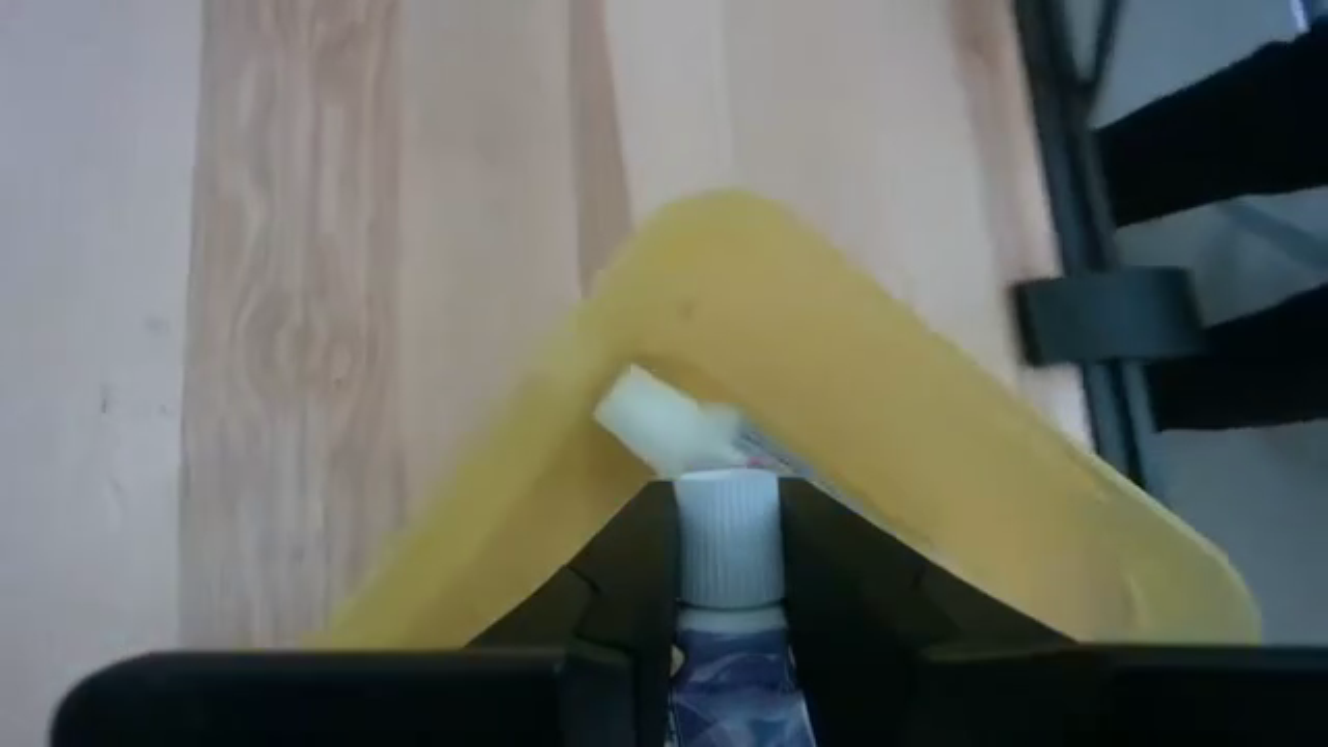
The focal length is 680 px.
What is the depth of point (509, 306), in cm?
16.8
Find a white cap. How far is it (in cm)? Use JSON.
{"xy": [731, 542], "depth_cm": 9.1}
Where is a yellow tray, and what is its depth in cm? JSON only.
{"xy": [731, 303], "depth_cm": 17.9}
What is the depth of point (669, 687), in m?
0.081
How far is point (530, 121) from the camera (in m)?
0.178
